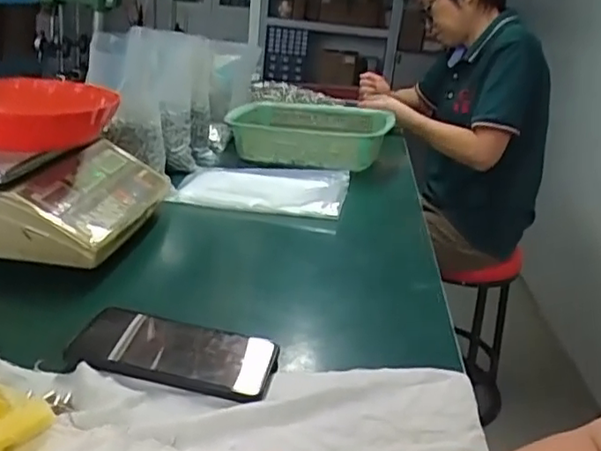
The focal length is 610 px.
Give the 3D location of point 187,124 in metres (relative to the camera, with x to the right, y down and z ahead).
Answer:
(-0.192, -0.171, 1.042)

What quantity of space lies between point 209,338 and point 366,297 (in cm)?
19.2

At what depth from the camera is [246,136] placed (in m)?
1.077

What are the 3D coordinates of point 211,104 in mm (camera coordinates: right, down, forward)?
(-172, -235, 1192)

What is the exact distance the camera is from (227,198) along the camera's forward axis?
2.957ft

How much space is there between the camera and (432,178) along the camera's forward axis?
1524 mm

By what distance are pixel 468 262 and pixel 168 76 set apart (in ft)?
2.795

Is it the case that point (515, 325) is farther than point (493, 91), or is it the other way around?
point (515, 325)

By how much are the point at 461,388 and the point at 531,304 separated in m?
1.382

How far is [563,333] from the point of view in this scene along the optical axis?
1906 millimetres

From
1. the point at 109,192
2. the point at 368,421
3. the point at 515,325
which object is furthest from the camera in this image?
the point at 515,325

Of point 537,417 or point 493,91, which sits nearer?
point 493,91

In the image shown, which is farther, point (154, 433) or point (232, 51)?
point (232, 51)

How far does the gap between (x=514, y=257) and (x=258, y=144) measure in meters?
0.788

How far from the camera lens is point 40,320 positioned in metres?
0.641

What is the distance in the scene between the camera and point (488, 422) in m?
1.781

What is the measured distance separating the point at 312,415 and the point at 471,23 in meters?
1.186

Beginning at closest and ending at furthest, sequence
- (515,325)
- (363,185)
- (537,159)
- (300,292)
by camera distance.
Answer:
1. (300,292)
2. (363,185)
3. (537,159)
4. (515,325)

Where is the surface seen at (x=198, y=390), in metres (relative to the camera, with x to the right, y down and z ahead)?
(-0.078, 0.127, 0.473)

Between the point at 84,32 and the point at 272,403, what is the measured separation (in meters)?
1.295

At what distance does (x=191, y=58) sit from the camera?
0.979 metres

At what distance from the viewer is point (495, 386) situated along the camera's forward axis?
1.818 meters

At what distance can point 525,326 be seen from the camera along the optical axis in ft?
5.948
